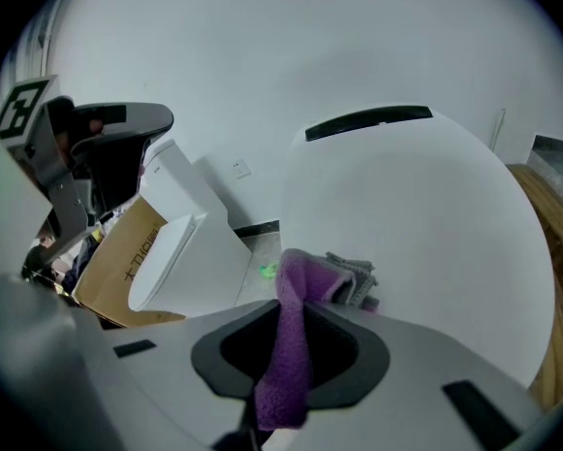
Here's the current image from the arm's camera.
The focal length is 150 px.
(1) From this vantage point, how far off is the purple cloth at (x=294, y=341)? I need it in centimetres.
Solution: 8 centimeters
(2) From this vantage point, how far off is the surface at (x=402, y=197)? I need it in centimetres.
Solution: 15 centimeters
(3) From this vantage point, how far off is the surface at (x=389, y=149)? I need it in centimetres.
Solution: 19 centimeters
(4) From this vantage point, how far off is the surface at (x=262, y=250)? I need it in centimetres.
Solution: 87 centimeters
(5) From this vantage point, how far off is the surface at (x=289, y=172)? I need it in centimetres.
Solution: 27 centimeters
